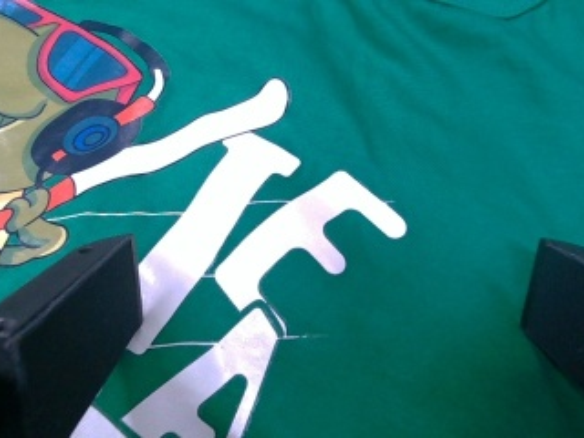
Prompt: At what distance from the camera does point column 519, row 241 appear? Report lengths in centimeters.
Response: 10.3 cm.

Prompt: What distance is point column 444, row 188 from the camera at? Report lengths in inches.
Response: 4.4 in.

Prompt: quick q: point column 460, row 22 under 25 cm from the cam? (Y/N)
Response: Y.

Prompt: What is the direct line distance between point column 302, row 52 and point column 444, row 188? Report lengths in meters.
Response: 0.068 m.

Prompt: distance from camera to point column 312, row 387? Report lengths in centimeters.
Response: 8.8 cm.

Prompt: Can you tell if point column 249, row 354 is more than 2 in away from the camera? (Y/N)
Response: Y.

